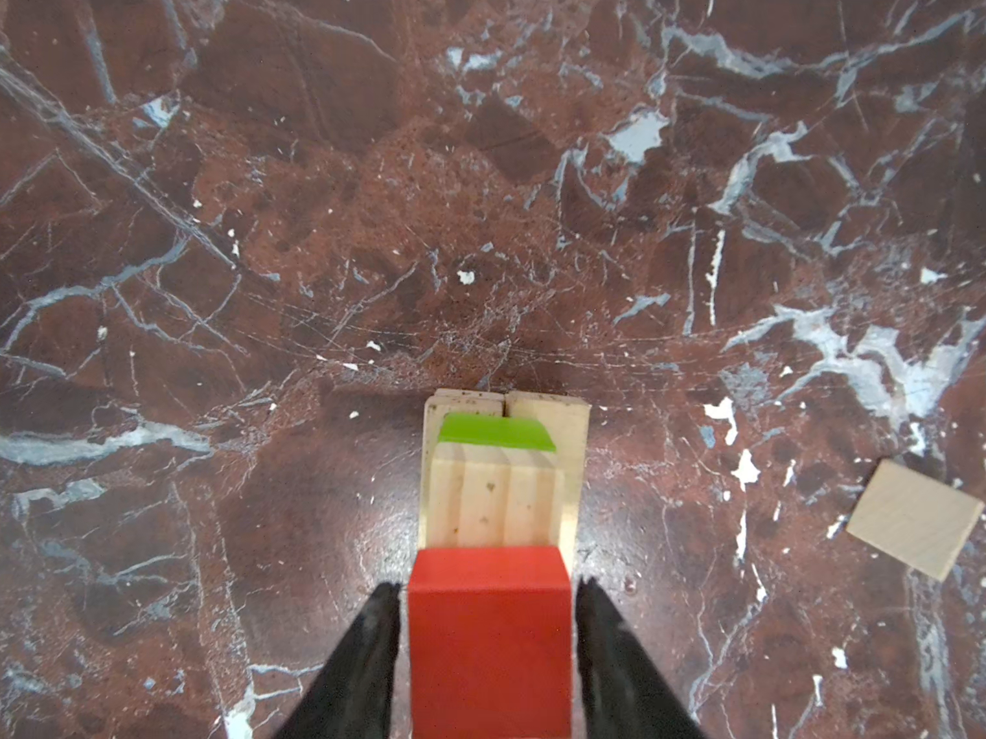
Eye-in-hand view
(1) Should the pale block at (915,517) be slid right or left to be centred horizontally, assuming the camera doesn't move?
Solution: Left
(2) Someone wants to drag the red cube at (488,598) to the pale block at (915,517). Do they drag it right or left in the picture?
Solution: Right
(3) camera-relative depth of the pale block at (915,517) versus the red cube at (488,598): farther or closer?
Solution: Farther
